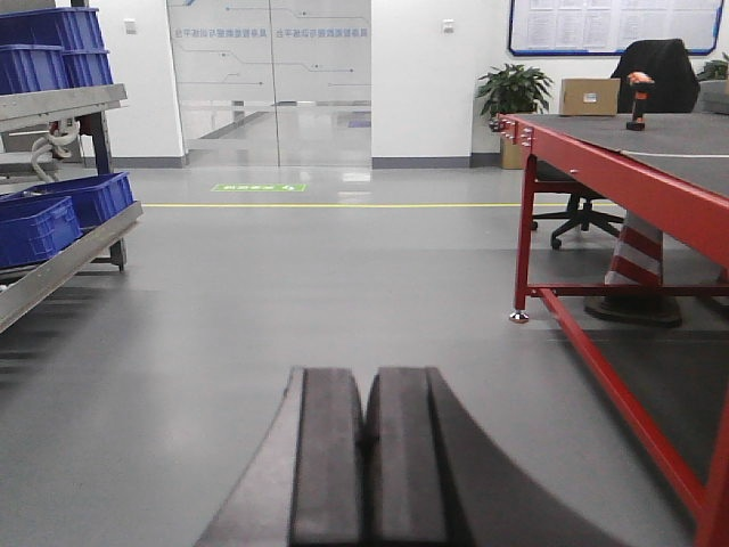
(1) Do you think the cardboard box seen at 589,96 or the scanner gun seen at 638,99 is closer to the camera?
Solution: The scanner gun
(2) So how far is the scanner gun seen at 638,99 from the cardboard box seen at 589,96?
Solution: 1.5 feet
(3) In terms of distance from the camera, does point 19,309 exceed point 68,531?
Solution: Yep
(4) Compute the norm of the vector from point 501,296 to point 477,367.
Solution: 2.1 feet
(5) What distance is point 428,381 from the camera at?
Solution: 0.4 feet
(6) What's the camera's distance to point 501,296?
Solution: 8.3 feet
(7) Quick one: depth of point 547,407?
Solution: 5.7 feet
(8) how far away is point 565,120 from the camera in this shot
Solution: 7.6 feet
